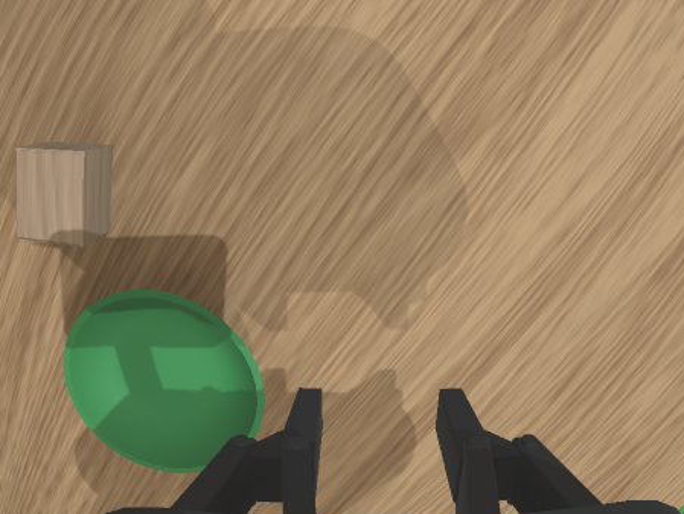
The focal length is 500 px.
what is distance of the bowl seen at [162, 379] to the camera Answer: 7.9 inches
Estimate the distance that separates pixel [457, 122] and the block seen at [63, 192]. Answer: 5.7 inches
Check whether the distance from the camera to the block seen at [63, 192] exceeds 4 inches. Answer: yes
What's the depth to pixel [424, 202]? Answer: 7.3 inches
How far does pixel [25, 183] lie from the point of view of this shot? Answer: 6.0 inches
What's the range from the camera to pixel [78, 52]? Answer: 6.5 inches
